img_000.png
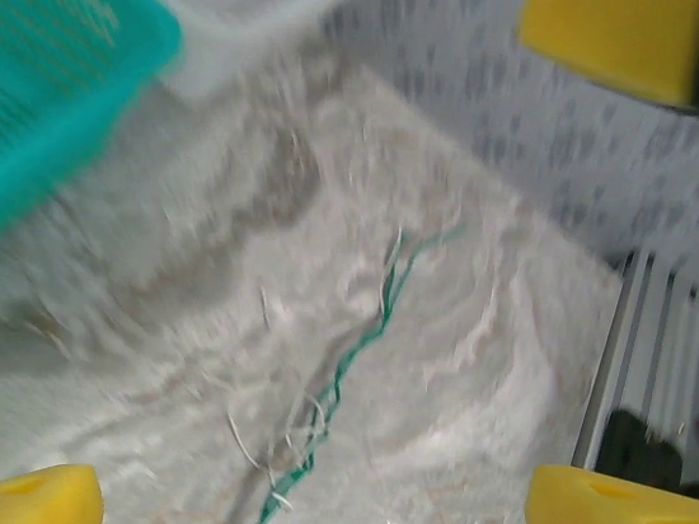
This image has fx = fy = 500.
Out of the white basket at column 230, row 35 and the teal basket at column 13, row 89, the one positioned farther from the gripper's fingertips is the teal basket.
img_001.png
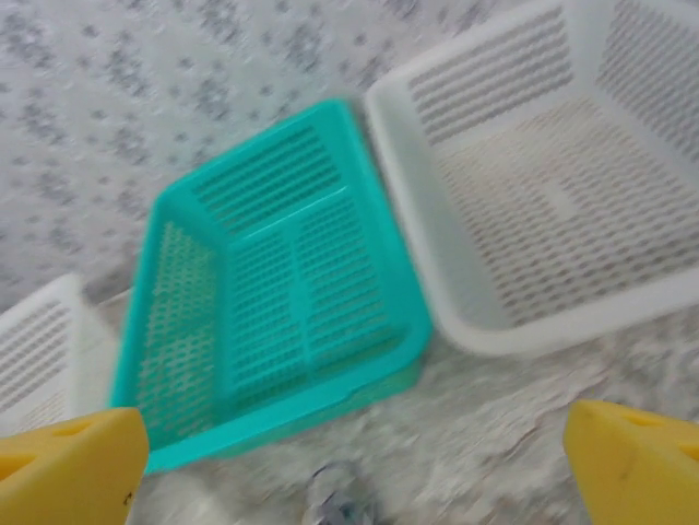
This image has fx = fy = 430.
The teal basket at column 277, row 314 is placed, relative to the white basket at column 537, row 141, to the left in this shot.
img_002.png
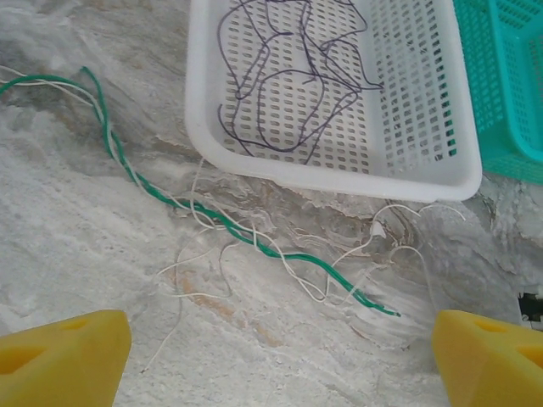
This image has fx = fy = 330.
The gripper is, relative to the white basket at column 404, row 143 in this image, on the left.
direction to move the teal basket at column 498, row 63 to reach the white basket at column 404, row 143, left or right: left
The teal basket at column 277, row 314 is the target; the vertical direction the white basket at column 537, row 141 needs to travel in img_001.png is down.
